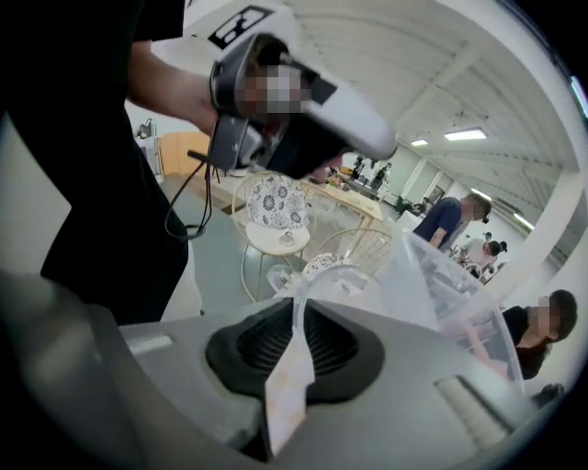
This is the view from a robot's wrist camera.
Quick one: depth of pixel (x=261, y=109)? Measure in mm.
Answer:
around 85 mm
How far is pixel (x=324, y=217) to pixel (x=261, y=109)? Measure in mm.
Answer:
around 2859 mm
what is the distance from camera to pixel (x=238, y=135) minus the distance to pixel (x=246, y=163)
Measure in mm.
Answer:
around -24 mm
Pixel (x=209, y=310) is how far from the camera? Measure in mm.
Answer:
around 774 mm
